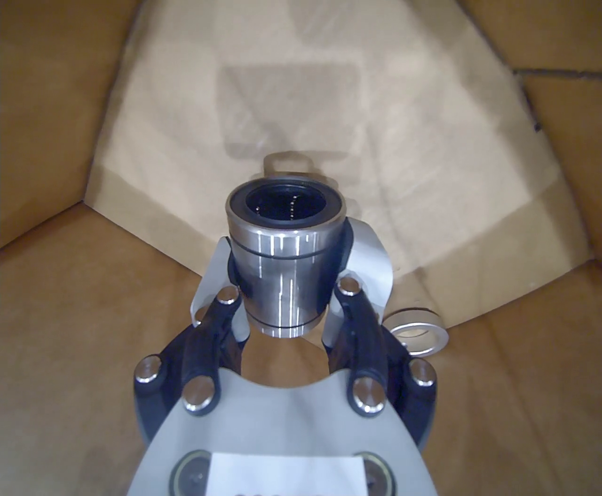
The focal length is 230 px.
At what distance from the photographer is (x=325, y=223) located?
0.294 ft

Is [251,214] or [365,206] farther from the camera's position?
[365,206]

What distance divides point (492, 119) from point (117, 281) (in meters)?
0.229

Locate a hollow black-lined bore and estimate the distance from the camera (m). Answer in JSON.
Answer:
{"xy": [280, 204], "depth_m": 0.113}

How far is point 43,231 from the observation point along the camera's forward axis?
5.05 inches

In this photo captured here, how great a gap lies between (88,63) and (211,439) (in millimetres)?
149

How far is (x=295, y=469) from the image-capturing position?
4.6 cm

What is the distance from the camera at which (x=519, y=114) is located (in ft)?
0.306

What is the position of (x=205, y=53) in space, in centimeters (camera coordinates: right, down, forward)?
(-4.0, -8.6, 9.8)

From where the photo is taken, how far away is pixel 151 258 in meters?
0.167

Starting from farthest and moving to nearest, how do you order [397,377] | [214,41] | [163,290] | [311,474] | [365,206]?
[163,290] → [365,206] → [214,41] → [397,377] → [311,474]

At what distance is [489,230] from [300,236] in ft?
0.415

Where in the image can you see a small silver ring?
(416, 333)

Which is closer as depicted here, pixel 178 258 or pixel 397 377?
pixel 397 377

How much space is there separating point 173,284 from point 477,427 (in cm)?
23.3

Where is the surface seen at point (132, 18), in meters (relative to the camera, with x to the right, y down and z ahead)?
(-0.072, -0.102, 0.092)

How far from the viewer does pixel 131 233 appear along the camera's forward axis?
16.6 centimetres

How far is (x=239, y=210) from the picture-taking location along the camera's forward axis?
0.093 meters

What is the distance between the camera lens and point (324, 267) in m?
0.098
